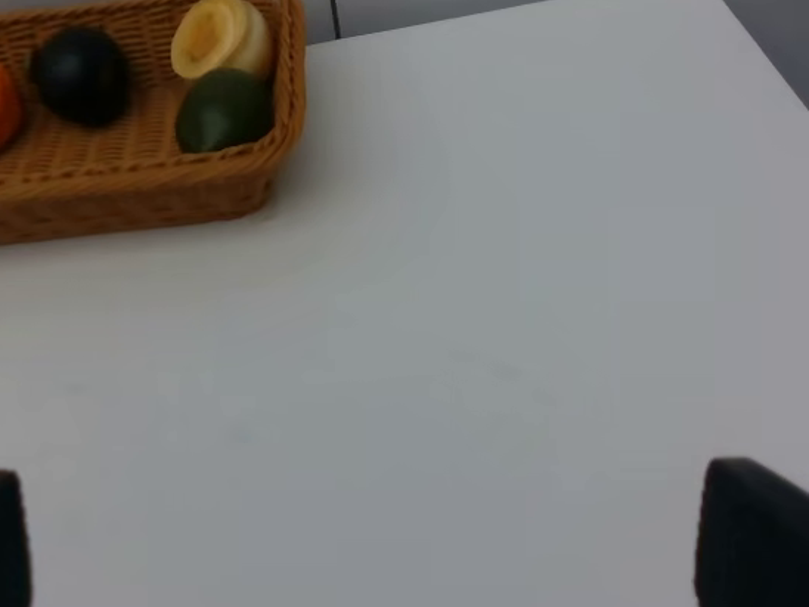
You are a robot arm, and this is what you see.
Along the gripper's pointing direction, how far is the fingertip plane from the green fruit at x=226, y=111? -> 420 millimetres
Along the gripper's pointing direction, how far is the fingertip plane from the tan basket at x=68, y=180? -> 379 millimetres
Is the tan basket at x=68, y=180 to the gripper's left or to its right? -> Left
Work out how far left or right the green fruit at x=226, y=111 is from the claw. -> 66 millimetres left
